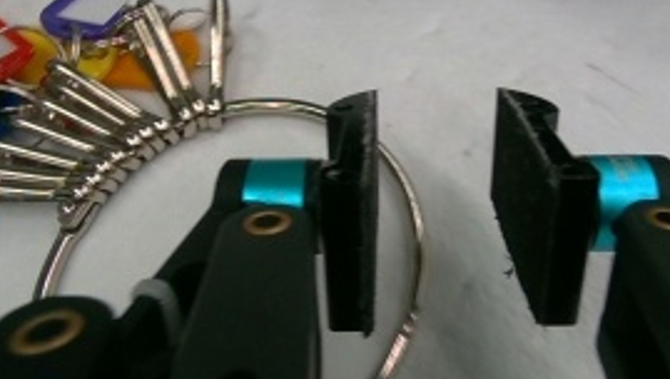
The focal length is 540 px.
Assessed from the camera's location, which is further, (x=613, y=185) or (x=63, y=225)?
(x=63, y=225)

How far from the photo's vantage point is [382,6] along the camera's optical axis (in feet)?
0.516

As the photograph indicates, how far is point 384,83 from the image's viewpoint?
0.142 metres

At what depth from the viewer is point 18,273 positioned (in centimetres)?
13.2

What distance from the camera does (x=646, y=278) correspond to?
60 mm

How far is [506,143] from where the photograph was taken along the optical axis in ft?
0.300

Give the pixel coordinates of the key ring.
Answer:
(417, 255)

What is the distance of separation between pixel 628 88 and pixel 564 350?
70 millimetres

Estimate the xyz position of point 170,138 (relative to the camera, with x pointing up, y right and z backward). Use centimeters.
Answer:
(1.3, -4.0, -13.9)

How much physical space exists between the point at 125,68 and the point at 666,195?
13.4cm

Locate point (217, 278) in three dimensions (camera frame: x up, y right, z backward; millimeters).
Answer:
(-10, -14, -66)

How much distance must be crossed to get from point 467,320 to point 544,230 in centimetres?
3.9

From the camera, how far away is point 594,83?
5.18 inches

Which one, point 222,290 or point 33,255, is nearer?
point 222,290

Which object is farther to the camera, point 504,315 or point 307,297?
point 504,315

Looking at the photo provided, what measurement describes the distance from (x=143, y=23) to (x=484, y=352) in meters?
0.114

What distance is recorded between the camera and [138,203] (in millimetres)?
136

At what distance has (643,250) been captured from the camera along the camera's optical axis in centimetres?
6.1
